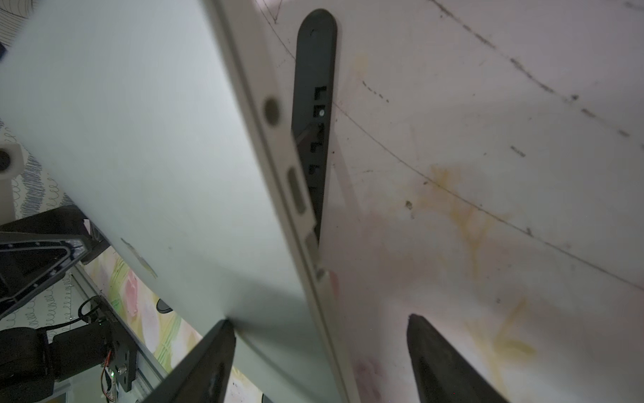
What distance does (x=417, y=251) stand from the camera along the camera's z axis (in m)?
0.128

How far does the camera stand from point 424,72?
0.122 metres

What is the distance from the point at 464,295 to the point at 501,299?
0.57 inches

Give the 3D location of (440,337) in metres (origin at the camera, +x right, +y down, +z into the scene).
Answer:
(0.039, 0.042, 0.080)

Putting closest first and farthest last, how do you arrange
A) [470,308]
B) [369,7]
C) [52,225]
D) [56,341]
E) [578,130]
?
[578,130] < [470,308] < [369,7] < [52,225] < [56,341]

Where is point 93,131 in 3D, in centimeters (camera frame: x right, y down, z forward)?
(-6.7, -1.9, 6.9)

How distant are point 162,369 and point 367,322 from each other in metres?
0.317

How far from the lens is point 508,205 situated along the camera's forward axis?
0.106 m

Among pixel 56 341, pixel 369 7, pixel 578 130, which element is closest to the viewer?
pixel 578 130

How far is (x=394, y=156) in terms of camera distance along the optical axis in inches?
5.23

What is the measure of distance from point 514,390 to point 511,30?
0.147 m

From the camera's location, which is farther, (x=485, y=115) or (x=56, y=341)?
(x=56, y=341)

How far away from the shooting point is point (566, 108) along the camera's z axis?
95 millimetres

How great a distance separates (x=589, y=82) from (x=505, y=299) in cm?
8.7

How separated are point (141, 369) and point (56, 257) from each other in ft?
0.720

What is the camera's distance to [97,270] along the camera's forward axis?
0.463 metres

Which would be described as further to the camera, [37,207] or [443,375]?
[37,207]

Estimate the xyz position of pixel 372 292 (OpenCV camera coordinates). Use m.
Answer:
(0.030, 0.050, 0.144)

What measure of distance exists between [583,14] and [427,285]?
0.122 m

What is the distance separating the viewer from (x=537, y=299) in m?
0.103

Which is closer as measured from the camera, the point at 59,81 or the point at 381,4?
the point at 59,81

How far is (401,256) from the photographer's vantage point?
0.437 ft

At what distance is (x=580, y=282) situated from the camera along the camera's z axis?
0.095m
